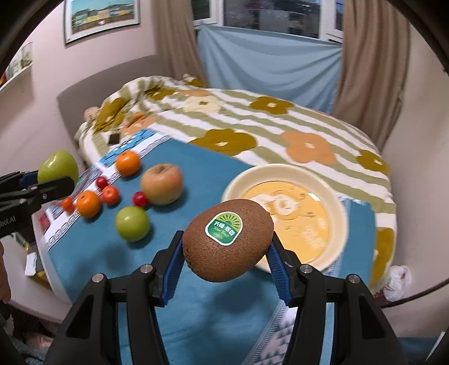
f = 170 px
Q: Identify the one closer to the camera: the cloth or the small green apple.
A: the small green apple
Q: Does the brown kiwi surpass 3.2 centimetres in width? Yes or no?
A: yes
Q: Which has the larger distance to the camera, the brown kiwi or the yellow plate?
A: the yellow plate
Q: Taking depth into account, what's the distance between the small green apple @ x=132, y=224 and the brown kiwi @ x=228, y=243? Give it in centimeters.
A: about 18.1 centimetres
